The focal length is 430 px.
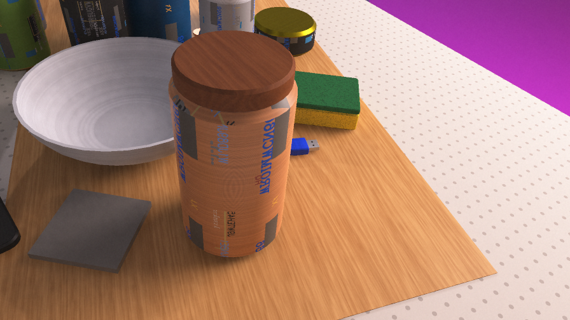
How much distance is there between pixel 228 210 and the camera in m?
0.292

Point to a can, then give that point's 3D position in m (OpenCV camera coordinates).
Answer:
(287,28), at (0.003, -0.169, 0.555)

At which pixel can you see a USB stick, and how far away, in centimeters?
(303, 146), 42.7 centimeters

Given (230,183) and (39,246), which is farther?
(39,246)

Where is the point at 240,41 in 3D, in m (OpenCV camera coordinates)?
(-0.028, -0.075, 0.274)

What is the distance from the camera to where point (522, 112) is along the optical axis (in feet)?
1.715

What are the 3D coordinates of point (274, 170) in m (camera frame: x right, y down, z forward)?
(-0.007, 0.007, 0.284)

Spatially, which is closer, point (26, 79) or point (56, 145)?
point (56, 145)

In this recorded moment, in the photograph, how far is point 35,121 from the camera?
15.16 inches

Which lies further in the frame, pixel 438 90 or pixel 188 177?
pixel 438 90

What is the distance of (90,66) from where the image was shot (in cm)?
45.7

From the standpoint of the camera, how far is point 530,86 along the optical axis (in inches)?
80.70

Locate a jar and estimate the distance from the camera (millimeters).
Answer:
(232, 138), 249 millimeters

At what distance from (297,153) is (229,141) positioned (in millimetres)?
180

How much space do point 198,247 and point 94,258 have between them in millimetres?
75

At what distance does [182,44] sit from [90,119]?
0.718 ft

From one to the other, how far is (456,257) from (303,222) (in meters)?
0.127

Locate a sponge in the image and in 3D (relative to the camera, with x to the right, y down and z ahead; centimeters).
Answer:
[327,100], at (4.4, -6.2, 45.5)

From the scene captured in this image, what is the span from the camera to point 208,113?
24.4 centimetres

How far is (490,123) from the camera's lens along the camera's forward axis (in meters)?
0.500

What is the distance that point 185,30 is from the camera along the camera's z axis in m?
0.539
